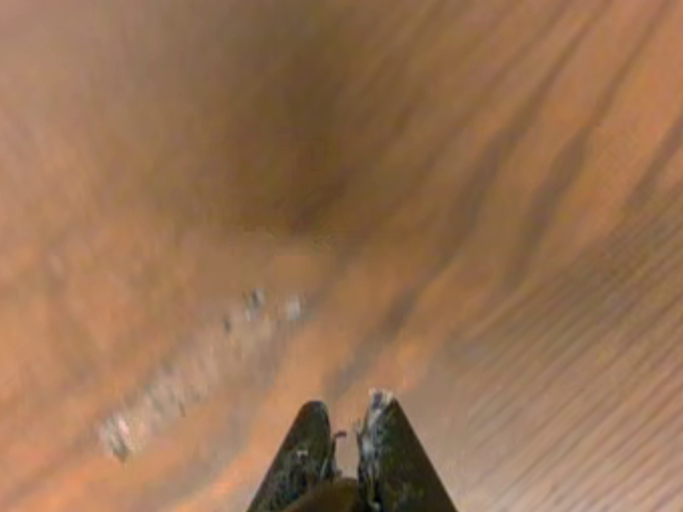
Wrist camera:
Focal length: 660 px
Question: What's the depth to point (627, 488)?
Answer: ~200 millimeters

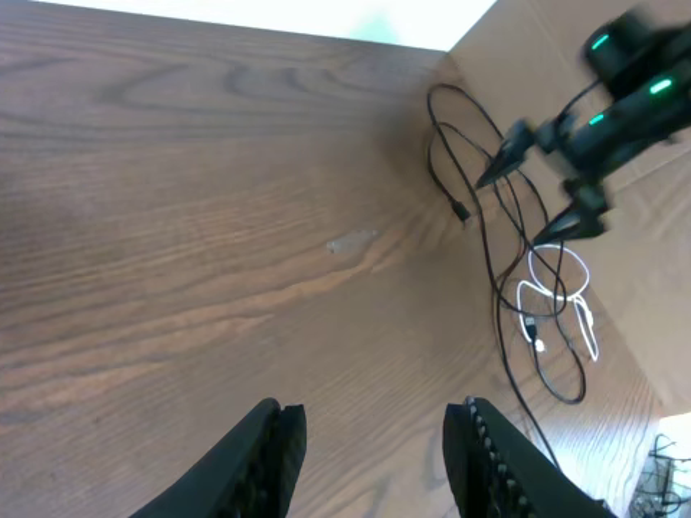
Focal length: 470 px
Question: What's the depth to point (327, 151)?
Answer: ~582 millimeters

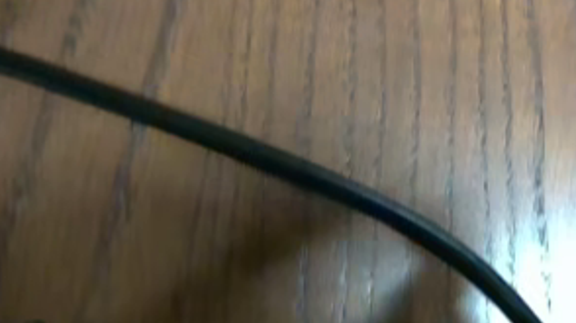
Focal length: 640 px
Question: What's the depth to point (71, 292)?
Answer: ~119 millimeters

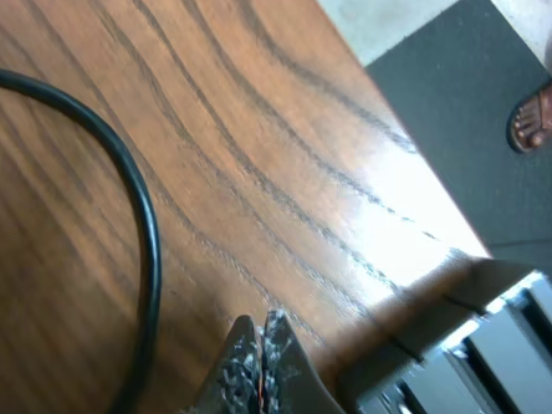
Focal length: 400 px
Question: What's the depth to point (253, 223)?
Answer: ~118 millimeters

